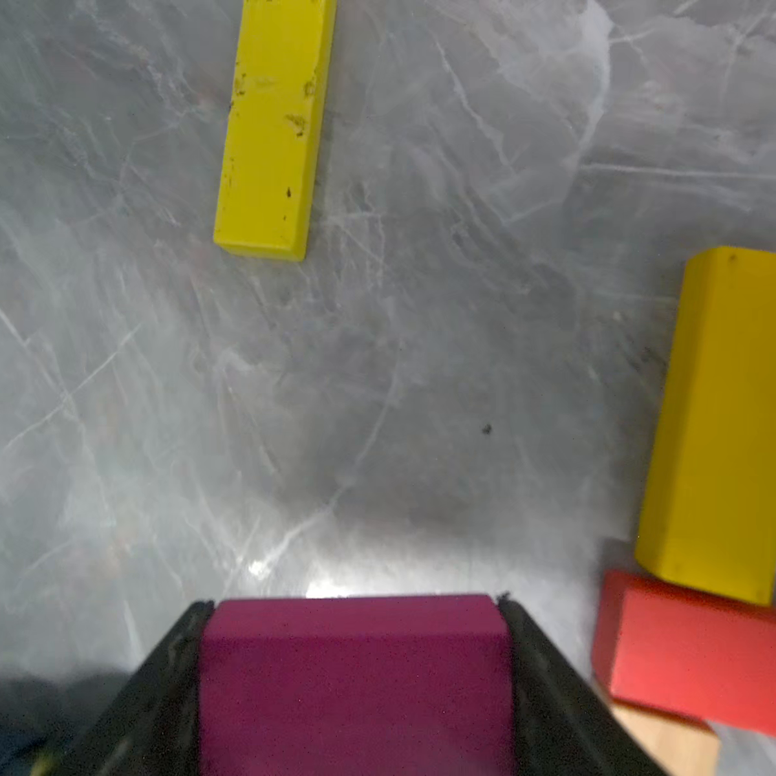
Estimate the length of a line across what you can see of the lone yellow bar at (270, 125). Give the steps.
Real size ≈ 3.1 cm
Edges: (228, 120), (320, 131)
Apparent size = √((320 − 228)² + (131 − 120)²) = 93 px
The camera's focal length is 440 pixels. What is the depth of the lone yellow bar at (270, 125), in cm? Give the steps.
Depth = focal length × real size / apparent size = 440 × 3.1 / 93 = 14.7 cm
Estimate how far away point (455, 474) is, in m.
0.145
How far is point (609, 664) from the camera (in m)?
0.127
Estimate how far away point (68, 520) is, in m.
0.164
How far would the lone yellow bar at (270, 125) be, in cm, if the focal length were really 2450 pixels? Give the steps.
Depth = focal length × real size / apparent size = 2450 × 3.1 / 93 = 81.7 cm
